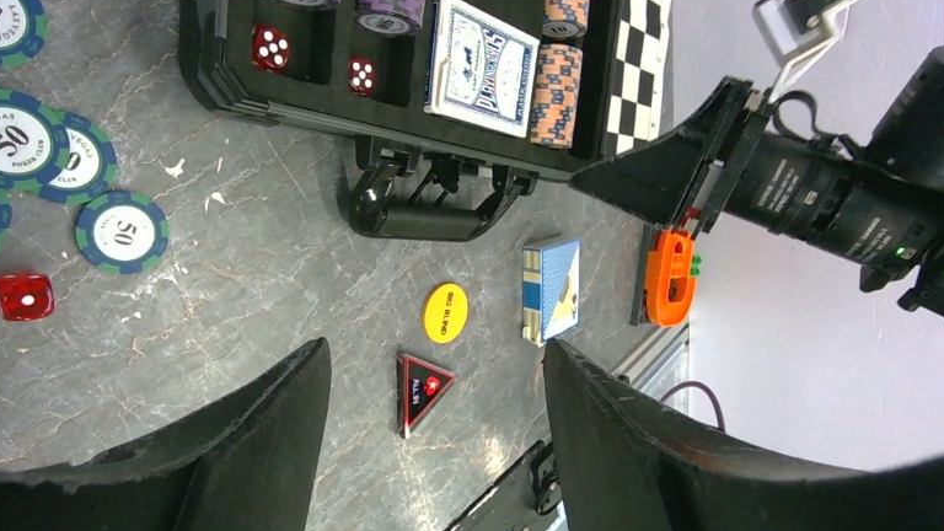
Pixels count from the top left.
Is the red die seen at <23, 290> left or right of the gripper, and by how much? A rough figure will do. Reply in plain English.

The sideways correction needed to align the end effector with the red die seen at <23, 290> is 17 centimeters left.

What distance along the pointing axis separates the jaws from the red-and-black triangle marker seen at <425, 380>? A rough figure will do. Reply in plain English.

The remaining forward travel before the fingers are even with the red-and-black triangle marker seen at <425, 380> is 12 centimeters.

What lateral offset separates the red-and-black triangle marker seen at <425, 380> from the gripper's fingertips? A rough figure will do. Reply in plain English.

The lateral shift required before the jaws line up with the red-and-black triangle marker seen at <425, 380> is 1 centimeter left.

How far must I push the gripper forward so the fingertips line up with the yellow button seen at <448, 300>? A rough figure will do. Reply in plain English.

Along the tool axis, the yellow button seen at <448, 300> sits beyond the tool tip by 17 centimeters.

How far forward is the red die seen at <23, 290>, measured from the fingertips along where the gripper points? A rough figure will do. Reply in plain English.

Along the gripper's pointing direction, the red die seen at <23, 290> lies ahead of the fingertips by 6 centimeters.

